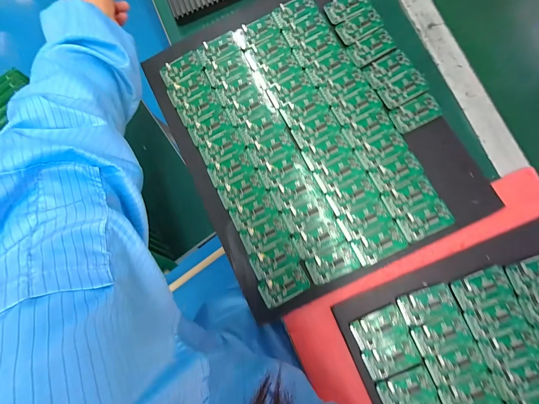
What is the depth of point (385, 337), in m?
0.374
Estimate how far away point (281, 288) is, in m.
0.400
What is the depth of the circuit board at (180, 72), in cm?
47.2
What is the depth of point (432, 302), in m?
0.374
